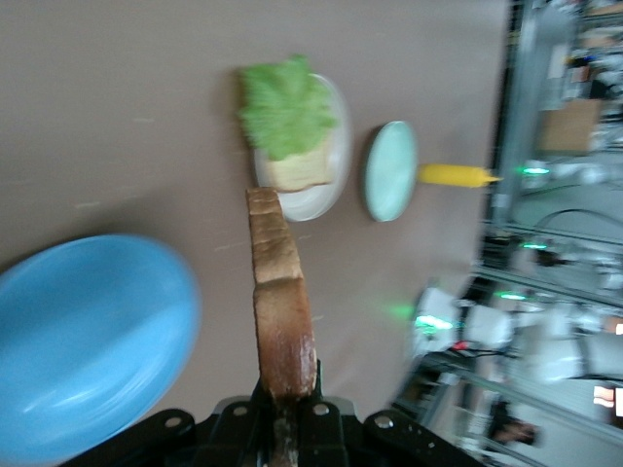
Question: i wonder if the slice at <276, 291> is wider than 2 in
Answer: No

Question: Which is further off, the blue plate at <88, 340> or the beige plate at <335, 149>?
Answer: The beige plate is further.

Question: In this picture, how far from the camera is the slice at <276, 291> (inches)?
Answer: Approximately 5.5 in.

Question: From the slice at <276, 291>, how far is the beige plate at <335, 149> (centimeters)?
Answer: They're about 49.0 cm apart.

